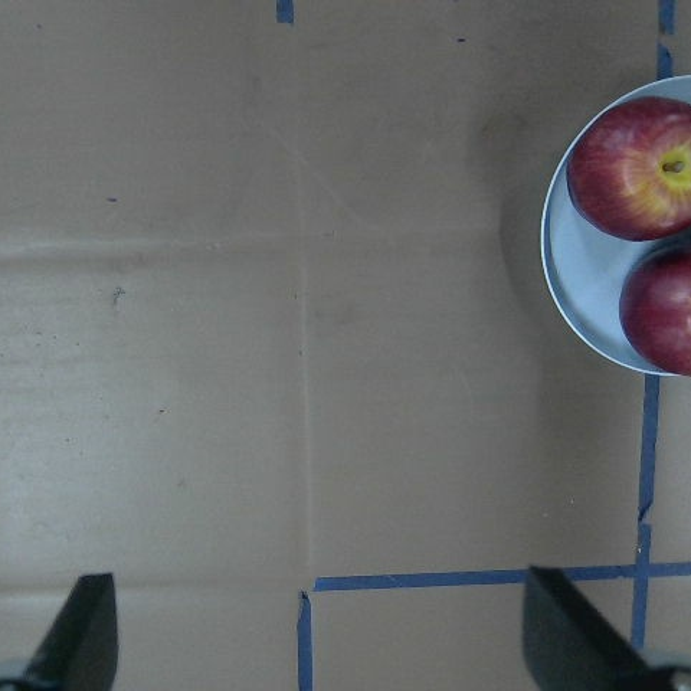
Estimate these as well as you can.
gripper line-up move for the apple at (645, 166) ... 189 mm right and 131 mm up.
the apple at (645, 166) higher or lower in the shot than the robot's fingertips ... Higher.
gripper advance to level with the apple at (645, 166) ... 210 mm.
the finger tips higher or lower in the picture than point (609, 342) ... Lower.
